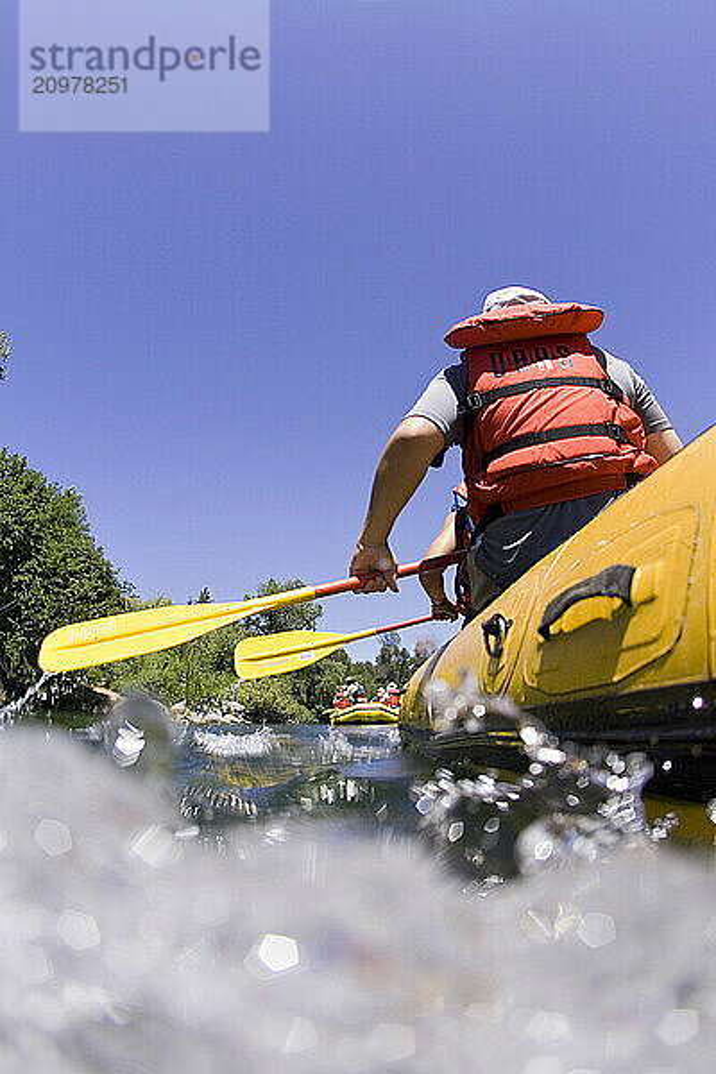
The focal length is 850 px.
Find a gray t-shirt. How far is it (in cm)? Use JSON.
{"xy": [455, 400], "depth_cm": 205.9}
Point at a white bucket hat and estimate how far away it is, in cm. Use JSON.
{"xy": [512, 298], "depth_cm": 224.2}
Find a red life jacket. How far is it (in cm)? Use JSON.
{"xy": [543, 410], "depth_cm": 193.0}
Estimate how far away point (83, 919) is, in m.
1.055
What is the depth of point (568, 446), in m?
1.896
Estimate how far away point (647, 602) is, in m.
1.232
